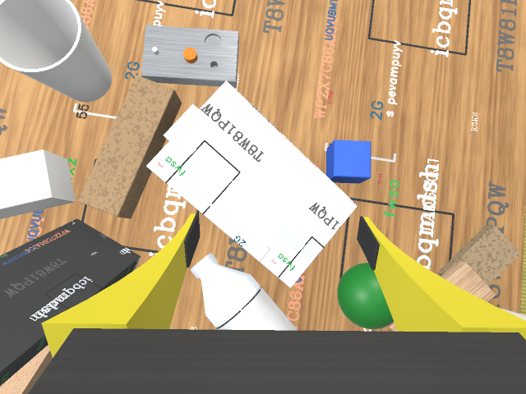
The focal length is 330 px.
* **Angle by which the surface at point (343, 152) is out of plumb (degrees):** 90
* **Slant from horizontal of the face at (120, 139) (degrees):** 0
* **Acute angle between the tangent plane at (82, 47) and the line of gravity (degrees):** 7
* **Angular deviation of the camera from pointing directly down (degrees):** 7
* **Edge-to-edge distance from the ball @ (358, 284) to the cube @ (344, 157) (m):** 0.10
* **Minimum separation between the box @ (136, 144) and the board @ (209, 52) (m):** 0.01
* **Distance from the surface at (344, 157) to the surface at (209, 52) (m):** 0.22
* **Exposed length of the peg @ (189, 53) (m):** 0.01
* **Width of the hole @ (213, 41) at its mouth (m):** 0.02
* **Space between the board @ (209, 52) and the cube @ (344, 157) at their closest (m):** 0.14
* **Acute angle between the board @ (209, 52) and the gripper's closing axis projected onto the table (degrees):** 1
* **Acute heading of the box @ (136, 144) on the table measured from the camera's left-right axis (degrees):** 69
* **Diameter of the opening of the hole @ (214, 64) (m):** 0.01
